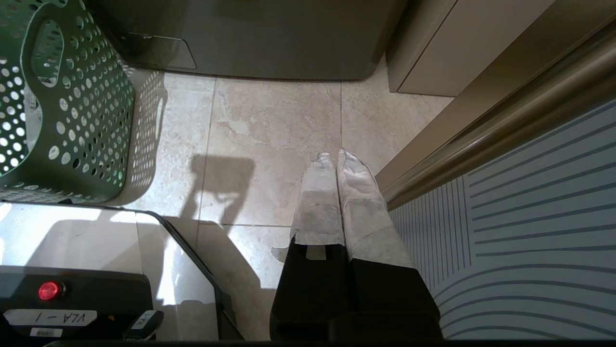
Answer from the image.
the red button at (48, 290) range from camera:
0.429m.
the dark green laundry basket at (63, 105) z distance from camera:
0.485m.
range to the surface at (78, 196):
0.584m.
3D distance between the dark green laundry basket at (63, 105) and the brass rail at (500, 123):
0.595m.
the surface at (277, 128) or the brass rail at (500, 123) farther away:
The surface at (277, 128).
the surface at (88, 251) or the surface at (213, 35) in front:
The surface at (88, 251).
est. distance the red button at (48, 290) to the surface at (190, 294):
0.194m.
